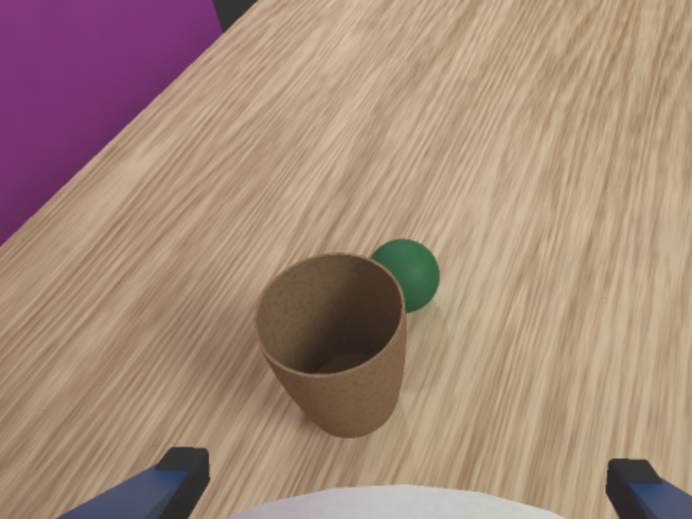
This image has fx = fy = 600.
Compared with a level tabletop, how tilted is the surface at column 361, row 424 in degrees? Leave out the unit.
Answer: 81
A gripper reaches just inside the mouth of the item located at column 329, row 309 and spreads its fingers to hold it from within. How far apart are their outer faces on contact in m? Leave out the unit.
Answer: 0.064
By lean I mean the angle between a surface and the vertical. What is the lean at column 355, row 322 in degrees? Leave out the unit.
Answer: 8
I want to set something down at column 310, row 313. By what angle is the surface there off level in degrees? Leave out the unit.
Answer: 84
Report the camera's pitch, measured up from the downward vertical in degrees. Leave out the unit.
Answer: 41
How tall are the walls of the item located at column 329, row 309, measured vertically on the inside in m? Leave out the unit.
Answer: 0.075
